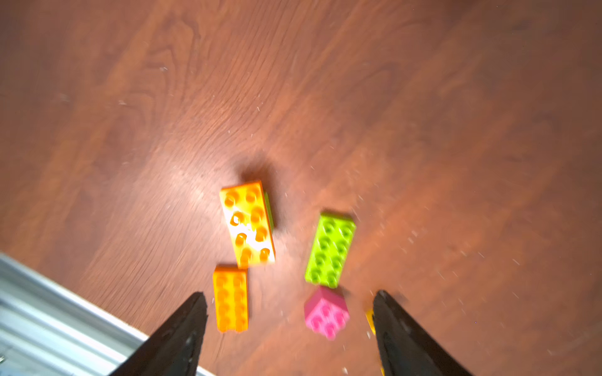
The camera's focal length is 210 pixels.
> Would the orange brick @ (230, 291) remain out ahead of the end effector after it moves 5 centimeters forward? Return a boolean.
true
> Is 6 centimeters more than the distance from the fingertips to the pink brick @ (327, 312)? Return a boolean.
false
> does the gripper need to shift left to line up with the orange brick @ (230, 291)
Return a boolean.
true
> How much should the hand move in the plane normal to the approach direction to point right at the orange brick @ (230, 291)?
left by 6.0 centimeters / down by 8.9 centimeters
